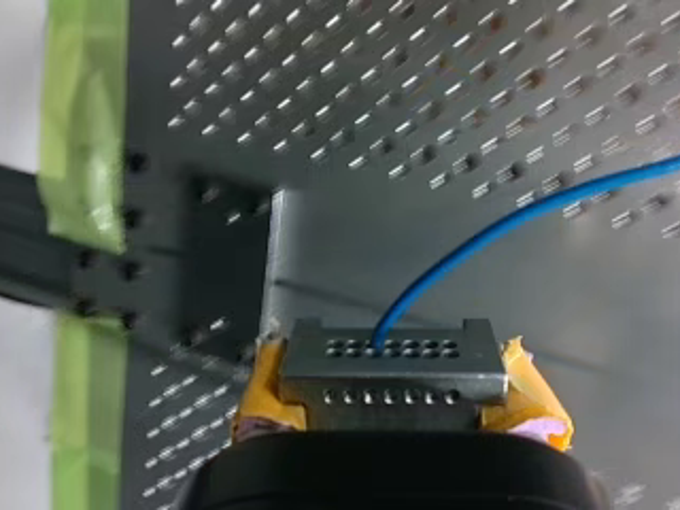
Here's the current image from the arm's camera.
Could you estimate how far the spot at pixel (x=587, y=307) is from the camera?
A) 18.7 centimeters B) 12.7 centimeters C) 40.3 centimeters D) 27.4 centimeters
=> D)
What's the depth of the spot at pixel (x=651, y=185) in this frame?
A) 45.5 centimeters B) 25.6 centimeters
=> B)
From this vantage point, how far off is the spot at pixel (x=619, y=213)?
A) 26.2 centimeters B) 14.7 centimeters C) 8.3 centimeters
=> A)
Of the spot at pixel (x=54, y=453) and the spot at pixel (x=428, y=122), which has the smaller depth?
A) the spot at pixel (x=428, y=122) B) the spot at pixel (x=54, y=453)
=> A)
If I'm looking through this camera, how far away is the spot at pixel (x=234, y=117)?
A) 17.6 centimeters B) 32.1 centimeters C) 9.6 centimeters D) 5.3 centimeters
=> B)
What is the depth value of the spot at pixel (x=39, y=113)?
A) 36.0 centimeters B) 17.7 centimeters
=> A)
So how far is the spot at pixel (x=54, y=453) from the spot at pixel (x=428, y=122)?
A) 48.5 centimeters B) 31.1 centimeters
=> B)
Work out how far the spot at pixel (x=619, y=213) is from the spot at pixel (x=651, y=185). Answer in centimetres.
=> 1.6 centimeters.
